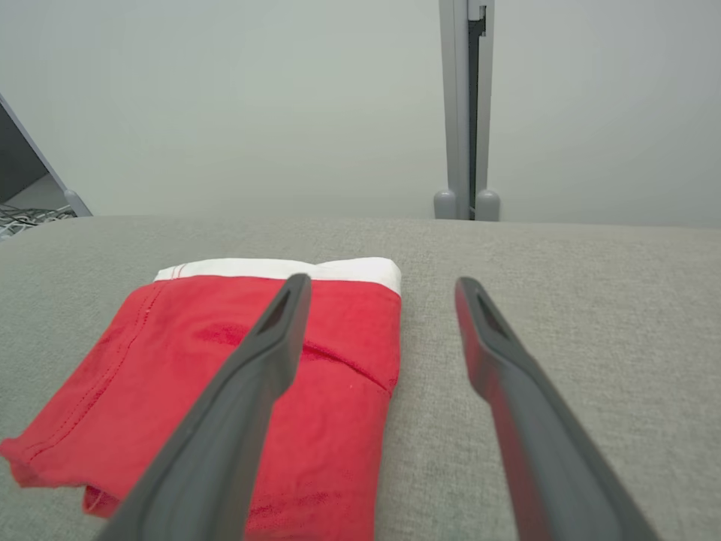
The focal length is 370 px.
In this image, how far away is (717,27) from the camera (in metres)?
0.369

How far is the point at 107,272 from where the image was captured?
376mm

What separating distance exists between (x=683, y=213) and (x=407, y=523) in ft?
2.018

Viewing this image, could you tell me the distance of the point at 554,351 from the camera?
207 millimetres

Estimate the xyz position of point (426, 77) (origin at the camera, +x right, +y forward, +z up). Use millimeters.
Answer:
(95, 516, 277)

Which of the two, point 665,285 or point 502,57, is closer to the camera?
point 665,285

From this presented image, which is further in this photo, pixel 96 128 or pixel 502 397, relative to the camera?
pixel 96 128

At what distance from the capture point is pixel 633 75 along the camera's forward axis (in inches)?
16.88

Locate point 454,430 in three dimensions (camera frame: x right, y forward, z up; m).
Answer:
(0.047, 0.183, -0.081)

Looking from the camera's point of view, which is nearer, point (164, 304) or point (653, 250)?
point (164, 304)

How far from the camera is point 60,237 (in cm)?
48.3

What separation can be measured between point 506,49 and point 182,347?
1.672 feet

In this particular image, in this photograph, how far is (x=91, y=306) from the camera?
1.082 feet

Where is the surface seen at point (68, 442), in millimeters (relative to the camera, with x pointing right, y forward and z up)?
(-119, 155, -70)

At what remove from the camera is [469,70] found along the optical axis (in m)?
0.505

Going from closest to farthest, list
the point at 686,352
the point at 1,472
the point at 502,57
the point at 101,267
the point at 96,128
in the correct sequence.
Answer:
1. the point at 686,352
2. the point at 1,472
3. the point at 101,267
4. the point at 502,57
5. the point at 96,128

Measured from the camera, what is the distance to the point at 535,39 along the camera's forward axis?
44.3cm

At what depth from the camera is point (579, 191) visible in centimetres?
54.6

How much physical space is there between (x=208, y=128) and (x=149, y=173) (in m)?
0.232

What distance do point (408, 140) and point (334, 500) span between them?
545 millimetres

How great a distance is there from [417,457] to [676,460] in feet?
0.386

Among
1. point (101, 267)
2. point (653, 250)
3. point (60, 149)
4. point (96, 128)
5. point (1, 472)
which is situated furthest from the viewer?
point (60, 149)

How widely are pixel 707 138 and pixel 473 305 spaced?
58.4 centimetres
